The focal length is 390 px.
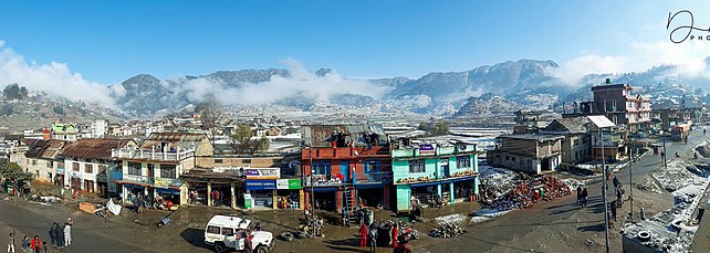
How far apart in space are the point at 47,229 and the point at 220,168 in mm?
13111

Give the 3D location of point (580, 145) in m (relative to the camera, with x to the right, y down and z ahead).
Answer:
(30.93, 2.61, 52.57)

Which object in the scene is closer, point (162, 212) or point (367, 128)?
point (162, 212)

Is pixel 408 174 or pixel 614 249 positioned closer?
pixel 614 249

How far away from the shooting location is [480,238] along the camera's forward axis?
2437 cm

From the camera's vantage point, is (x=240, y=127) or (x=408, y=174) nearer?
(x=408, y=174)

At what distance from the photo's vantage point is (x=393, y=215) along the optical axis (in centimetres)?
3063

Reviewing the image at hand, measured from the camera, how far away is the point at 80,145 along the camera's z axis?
147 feet

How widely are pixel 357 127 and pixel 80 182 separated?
31.0 m

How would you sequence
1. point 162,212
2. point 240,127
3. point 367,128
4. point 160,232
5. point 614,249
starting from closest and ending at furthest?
point 614,249
point 160,232
point 162,212
point 367,128
point 240,127

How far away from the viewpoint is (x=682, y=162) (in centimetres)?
4934

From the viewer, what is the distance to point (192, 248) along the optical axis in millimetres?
23663

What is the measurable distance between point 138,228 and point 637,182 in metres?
46.2

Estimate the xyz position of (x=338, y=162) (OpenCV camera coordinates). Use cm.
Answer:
(-133, 307, 3230)

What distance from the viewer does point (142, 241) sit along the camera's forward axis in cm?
2535

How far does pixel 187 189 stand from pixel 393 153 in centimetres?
1828

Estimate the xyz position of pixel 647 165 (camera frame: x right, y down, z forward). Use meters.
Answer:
(37.80, 5.02, 49.33)

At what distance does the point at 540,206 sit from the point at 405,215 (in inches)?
439

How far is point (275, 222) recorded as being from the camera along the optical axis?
93.6 feet

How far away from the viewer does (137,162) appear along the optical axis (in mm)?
35455

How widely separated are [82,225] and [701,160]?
7113cm

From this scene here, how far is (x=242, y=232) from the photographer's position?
22.3 m

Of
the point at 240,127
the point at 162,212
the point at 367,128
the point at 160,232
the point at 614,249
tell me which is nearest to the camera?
the point at 614,249
